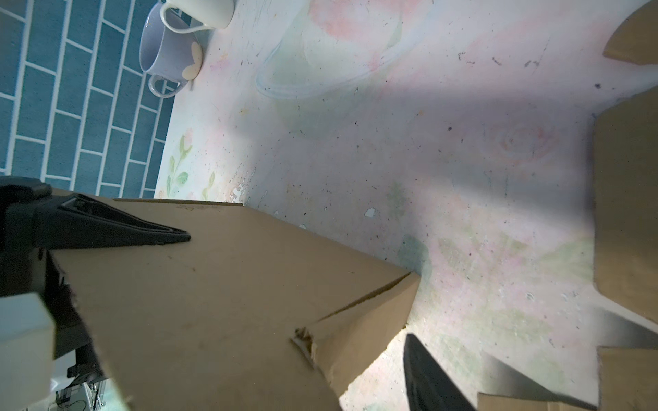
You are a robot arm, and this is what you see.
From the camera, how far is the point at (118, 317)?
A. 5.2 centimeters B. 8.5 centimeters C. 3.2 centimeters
B.
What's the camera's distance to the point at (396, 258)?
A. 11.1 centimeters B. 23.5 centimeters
B.
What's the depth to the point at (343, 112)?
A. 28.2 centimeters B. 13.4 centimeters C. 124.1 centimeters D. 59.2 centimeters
A.
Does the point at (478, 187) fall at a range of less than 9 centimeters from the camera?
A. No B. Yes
A.
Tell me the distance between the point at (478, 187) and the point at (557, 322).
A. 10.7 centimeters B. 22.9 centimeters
A.
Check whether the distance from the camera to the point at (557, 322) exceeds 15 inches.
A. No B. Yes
A.
